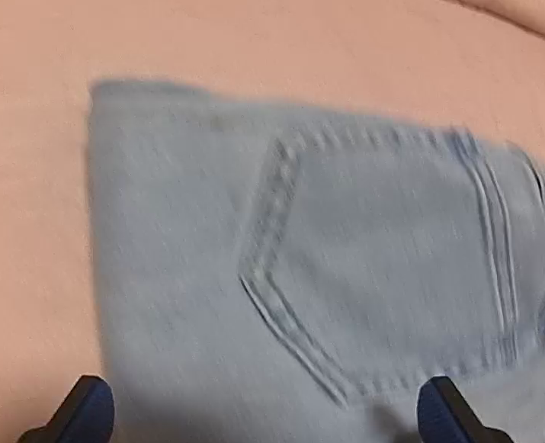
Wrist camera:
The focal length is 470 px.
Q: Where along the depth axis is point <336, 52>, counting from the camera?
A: It's about 30.5 cm away.
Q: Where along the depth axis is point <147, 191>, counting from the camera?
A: It's about 15.5 cm away.
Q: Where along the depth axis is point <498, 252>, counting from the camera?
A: It's about 16.3 cm away.
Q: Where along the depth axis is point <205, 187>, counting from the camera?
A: It's about 15.7 cm away.
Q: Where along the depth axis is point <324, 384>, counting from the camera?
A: It's about 12.7 cm away.
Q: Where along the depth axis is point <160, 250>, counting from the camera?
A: It's about 14.5 cm away.
